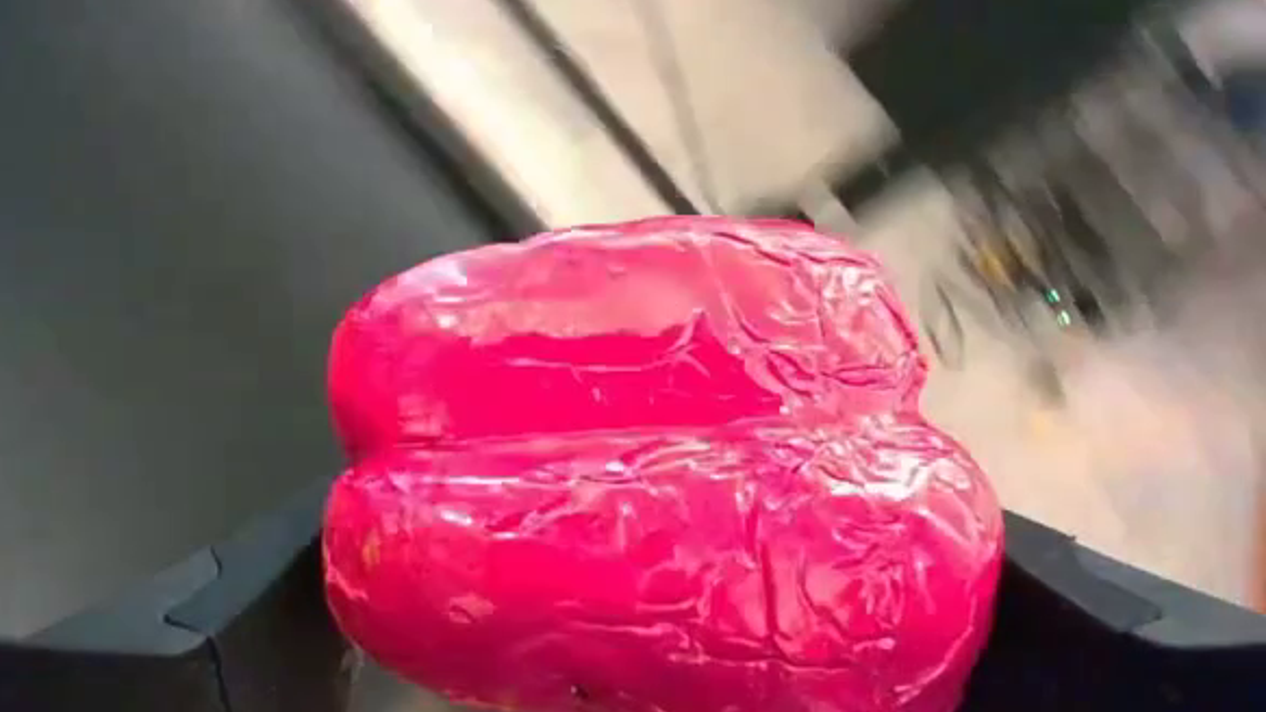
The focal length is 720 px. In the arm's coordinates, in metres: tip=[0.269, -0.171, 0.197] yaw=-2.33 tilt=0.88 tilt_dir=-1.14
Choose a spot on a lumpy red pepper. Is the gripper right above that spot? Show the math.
Lumpy red pepper: at (659, 511)
Going straight down, the gripper lands at: (644, 502)
Offset right in the picture ≈ -0.019 m (measured in the arm's xy plane; from this camera angle, the point appears right of the landing spot)
Offset up in the picture ≈ -0.012 m
Picture right, in the arm's axes = (cos(yaw), sin(yaw)) = (cos(-2.33), sin(-2.33)) = (-0.688, -0.725)
Picture up, in the arm's axes = (-sin(yaw), cos(yaw)) = (0.725, -0.688)
Move = offset right * picture right + offset up * picture up = -0.019 * (-0.688, -0.725) + (-0.012) * (0.725, -0.688) = (0.004, 0.022) m
Target = tip + move = (0.269, -0.171) + (0.004, 0.022) = (0.273, -0.149) m
Distance to move = sqrt(0.004^2 + 0.022^2) = 0.022 m
Lined up (within 0.02 m)? 0.022 >= 0.02, so no
